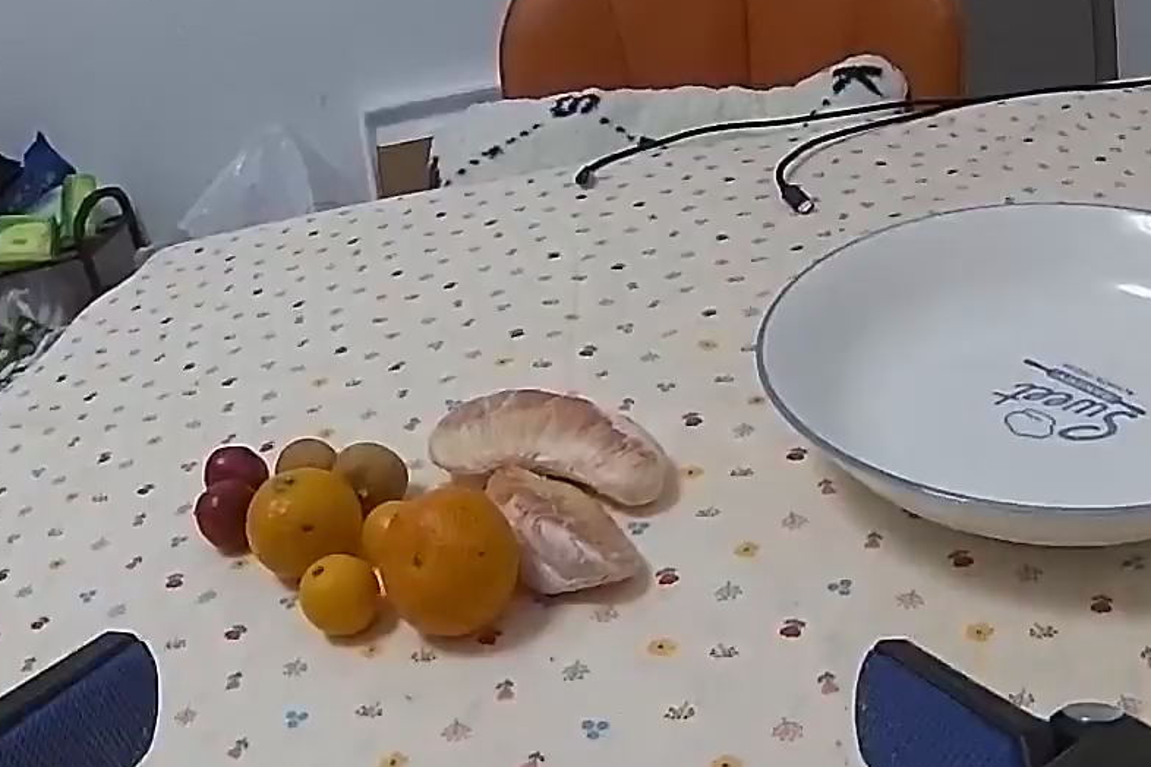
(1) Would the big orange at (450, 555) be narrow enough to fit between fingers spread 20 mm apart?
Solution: no
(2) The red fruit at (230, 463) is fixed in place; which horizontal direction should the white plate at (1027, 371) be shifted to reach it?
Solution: left
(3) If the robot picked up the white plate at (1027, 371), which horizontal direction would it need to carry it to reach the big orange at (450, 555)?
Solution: left
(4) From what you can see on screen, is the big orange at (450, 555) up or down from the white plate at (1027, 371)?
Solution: down
